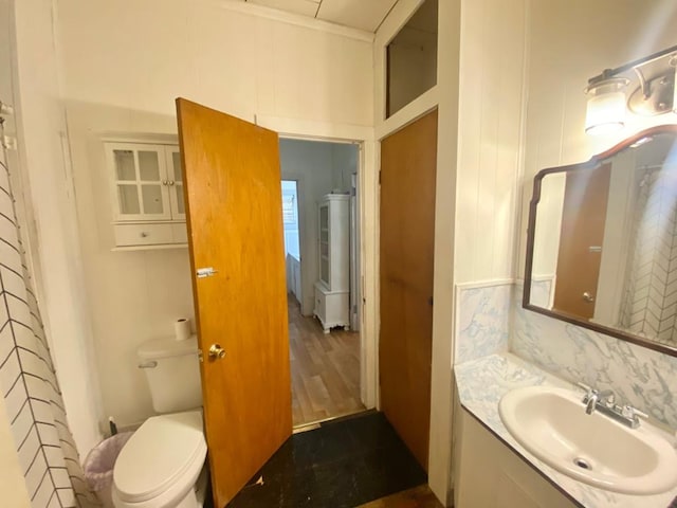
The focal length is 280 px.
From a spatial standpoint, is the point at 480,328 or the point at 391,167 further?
the point at 391,167

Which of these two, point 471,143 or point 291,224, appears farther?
point 291,224

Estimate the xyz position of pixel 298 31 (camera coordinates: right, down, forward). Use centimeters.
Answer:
(-24, -135, 168)

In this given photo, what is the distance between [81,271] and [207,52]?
4.49ft

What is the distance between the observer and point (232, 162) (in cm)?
138

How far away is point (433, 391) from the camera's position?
144cm

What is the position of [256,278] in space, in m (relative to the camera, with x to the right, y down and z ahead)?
(-0.46, 0.14, 1.55)

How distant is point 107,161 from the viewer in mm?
1398

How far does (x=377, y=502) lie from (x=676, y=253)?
166 cm

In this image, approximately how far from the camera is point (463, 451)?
1.13 meters

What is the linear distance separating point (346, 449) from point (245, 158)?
1.86 meters

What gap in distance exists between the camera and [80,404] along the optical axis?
1389 mm

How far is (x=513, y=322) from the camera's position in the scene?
1.44 m

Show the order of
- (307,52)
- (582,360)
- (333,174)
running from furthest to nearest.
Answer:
(333,174)
(307,52)
(582,360)

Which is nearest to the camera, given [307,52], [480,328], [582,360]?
[582,360]

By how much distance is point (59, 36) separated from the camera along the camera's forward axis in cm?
133

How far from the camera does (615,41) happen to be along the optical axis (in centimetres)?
100

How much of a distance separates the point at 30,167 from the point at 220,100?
2.98 ft

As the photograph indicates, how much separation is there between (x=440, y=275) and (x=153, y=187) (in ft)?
5.17

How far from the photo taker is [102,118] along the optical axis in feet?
4.65

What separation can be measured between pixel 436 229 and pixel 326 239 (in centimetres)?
233

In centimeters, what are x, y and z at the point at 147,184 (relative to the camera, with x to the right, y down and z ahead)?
(-102, -37, 148)

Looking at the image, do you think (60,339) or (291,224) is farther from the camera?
(291,224)
